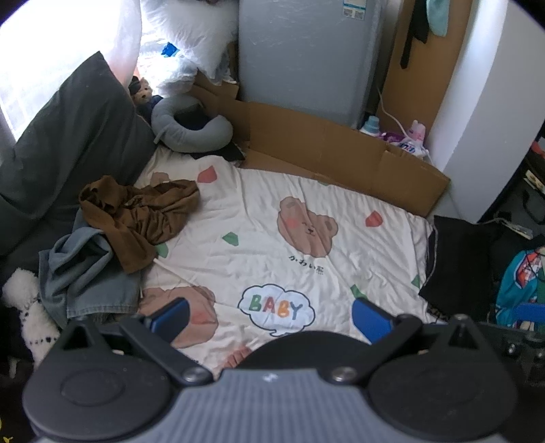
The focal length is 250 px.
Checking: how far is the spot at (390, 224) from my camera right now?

about 0.719 m

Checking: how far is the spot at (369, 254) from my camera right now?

about 0.662 m

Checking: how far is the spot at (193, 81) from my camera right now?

about 0.758 m

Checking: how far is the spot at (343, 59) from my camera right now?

about 0.602 m

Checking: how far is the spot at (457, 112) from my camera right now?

about 0.572 m

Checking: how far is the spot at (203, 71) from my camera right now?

about 0.695 m

